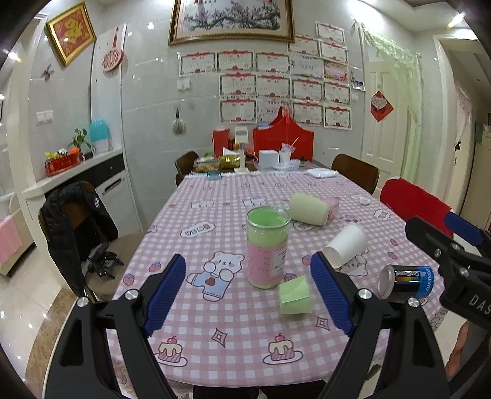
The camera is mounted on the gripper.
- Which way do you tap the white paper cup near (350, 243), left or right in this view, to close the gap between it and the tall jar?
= left
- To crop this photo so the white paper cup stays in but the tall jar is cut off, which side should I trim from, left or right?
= left
